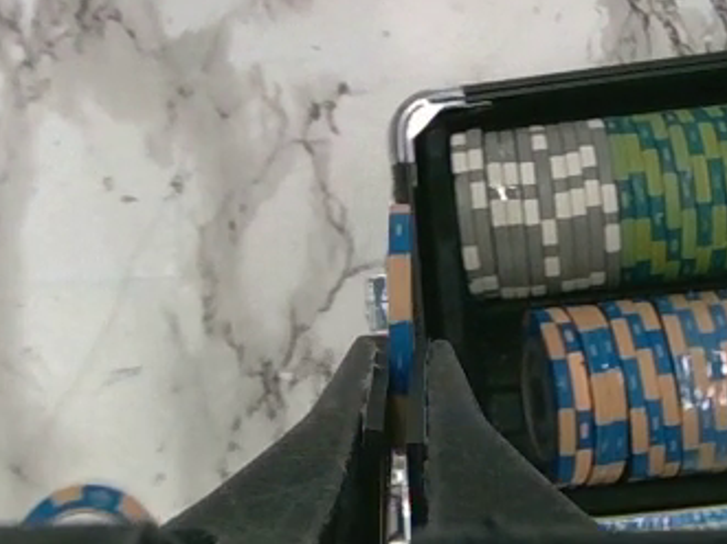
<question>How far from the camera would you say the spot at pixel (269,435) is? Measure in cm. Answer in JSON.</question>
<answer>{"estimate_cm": 25.0}</answer>
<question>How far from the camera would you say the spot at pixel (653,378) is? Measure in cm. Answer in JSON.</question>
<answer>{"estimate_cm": 19.0}</answer>
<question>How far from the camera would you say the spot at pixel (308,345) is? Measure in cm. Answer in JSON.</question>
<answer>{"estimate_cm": 25.4}</answer>
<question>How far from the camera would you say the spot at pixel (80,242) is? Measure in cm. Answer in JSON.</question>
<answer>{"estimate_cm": 27.3}</answer>
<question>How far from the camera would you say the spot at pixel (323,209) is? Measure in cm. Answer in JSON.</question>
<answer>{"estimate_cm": 26.2}</answer>
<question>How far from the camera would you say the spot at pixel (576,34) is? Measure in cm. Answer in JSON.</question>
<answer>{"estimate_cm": 26.2}</answer>
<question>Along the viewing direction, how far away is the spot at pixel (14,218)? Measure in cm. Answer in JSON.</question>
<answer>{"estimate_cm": 27.8}</answer>
